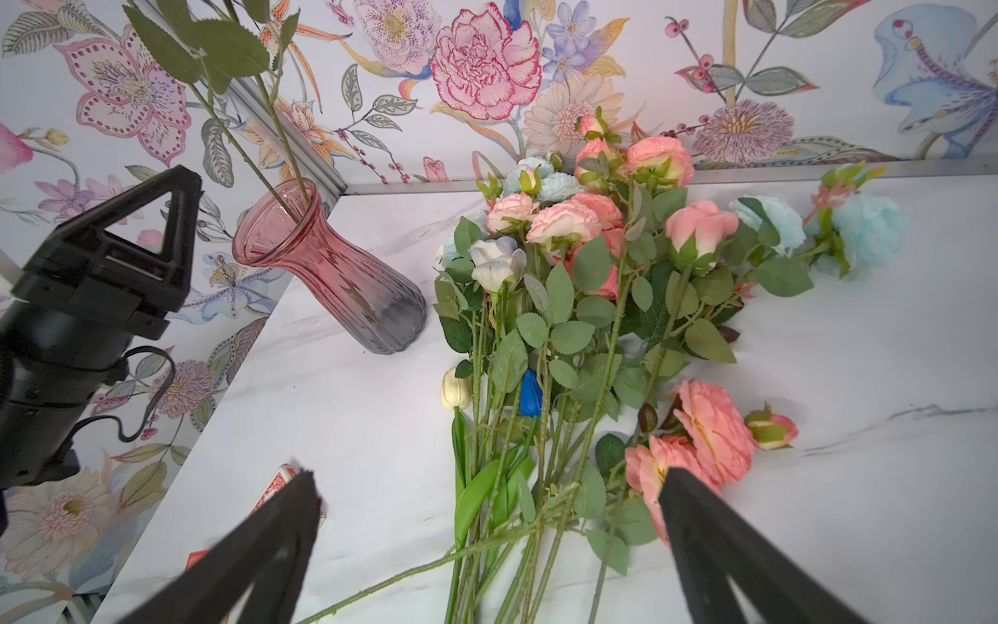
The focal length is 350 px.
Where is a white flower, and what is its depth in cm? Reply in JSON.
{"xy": [497, 256], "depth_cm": 36.5}
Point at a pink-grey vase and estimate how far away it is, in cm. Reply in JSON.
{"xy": [365, 293], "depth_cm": 39.4}
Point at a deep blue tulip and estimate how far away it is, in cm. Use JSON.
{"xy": [532, 395], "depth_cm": 33.9}
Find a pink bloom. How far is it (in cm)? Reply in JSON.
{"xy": [486, 66], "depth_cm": 42.8}
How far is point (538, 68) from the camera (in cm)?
41.0
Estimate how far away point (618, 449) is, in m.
0.31
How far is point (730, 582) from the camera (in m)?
0.08
